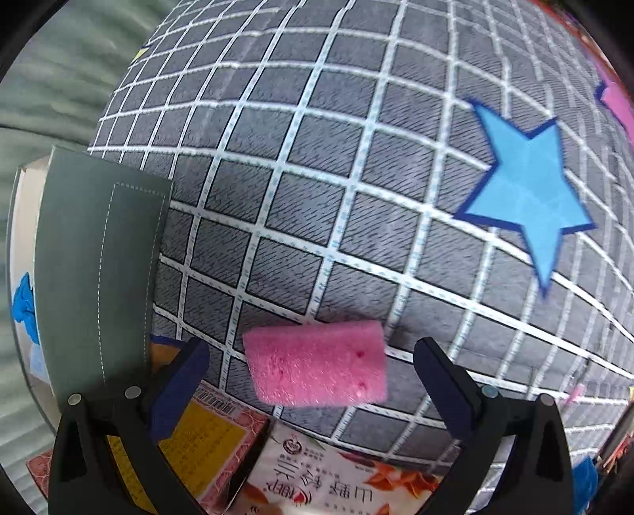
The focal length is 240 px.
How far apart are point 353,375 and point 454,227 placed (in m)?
0.090

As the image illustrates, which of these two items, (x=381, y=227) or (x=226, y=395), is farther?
(x=226, y=395)

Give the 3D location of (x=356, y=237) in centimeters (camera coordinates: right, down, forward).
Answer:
(2.3, -1.6, 12.0)

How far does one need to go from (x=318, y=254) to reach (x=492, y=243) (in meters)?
0.097

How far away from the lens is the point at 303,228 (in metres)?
0.125

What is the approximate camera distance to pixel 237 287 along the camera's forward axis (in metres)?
0.136

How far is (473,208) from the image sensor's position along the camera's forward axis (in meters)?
0.106

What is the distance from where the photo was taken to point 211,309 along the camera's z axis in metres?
0.142

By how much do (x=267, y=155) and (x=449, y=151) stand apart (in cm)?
10.2

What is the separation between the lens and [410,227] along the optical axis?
0.374ft

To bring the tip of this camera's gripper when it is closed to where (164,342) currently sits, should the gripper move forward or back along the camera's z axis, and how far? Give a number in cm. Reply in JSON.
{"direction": "forward", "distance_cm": 2.5}

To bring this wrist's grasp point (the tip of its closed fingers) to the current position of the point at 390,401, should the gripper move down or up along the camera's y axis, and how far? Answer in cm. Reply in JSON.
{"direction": "down", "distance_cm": 4.2}

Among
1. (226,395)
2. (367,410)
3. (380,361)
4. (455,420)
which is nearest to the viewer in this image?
(455,420)

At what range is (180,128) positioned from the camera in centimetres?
13.6

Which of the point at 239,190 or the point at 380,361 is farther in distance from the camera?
the point at 239,190

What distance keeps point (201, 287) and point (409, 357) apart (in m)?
0.130

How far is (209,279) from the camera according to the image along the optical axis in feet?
0.460

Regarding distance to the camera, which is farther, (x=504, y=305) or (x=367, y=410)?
(x=367, y=410)

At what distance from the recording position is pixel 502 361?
106 millimetres

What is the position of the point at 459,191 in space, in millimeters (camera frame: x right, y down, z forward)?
(79, -42, 106)

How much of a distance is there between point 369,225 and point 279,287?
5.7 cm

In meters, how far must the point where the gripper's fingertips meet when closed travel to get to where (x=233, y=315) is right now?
0.047

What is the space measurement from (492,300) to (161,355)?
9.03 inches

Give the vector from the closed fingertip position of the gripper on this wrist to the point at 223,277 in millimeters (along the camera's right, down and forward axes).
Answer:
(-51, -31, 7)

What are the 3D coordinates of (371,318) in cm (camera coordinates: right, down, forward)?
(3.1, 2.5, 12.2)

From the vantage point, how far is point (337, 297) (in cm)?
12.4

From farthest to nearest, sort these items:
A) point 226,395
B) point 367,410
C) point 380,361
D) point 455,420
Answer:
point 226,395
point 367,410
point 380,361
point 455,420
